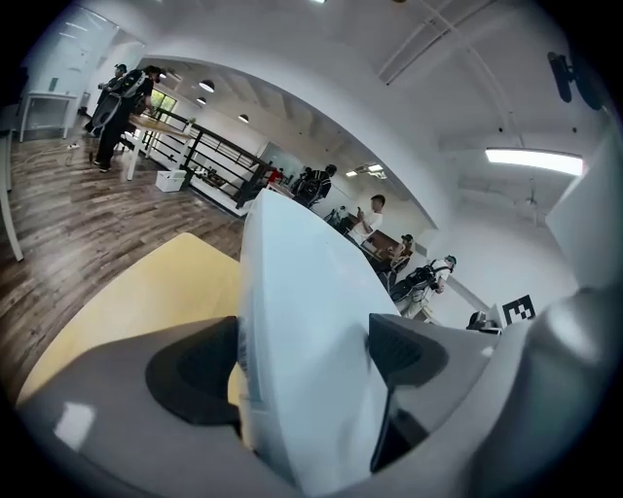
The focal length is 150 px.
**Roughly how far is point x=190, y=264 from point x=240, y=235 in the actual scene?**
Roughly 1.83 m.

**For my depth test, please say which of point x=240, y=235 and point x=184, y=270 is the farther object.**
Point x=240, y=235.

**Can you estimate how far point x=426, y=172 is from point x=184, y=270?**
Roughly 3.61 m.

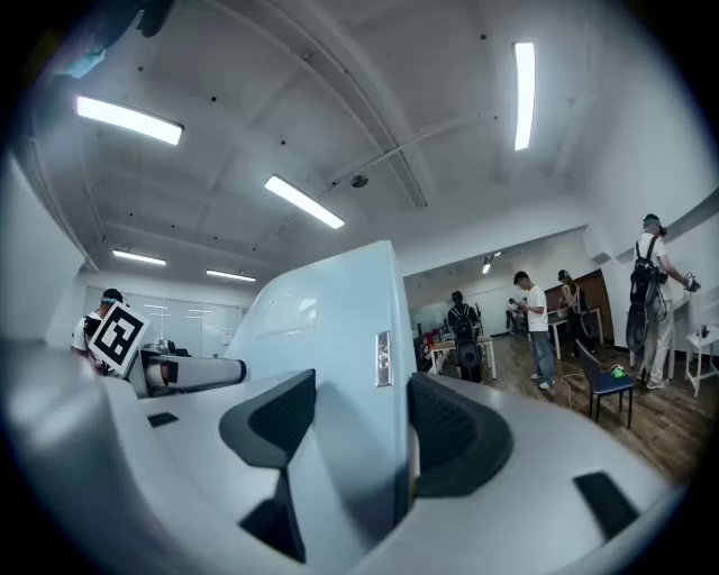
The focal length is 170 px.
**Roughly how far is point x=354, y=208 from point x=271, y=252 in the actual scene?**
Roughly 2.75 m.

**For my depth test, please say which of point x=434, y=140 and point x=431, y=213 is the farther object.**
Point x=431, y=213.

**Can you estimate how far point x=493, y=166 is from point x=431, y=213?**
Roughly 1.48 m.

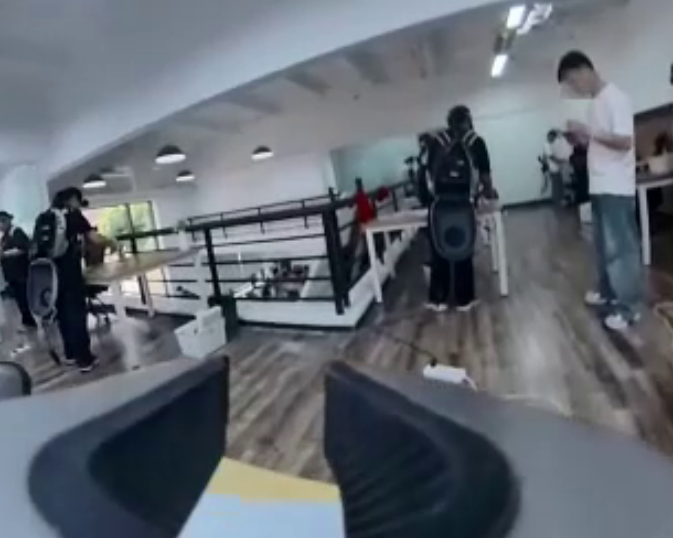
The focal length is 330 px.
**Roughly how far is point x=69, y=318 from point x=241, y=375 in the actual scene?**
Roughly 1.59 m.

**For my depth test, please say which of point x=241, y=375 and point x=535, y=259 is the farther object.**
Point x=535, y=259.

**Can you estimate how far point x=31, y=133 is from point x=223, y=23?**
Roughly 3.93 m.

